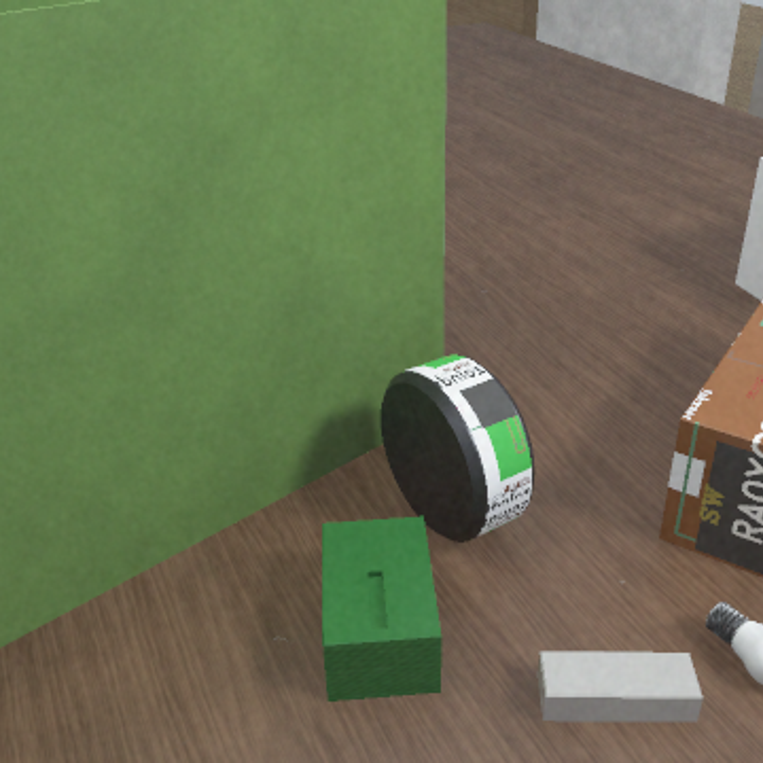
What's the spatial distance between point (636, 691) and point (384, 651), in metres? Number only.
0.097
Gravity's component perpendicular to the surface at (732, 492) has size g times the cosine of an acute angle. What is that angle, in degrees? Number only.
90
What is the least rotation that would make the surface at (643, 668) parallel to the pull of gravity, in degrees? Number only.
90
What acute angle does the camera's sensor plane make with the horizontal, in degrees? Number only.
58
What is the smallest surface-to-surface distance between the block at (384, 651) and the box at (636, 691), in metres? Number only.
0.039
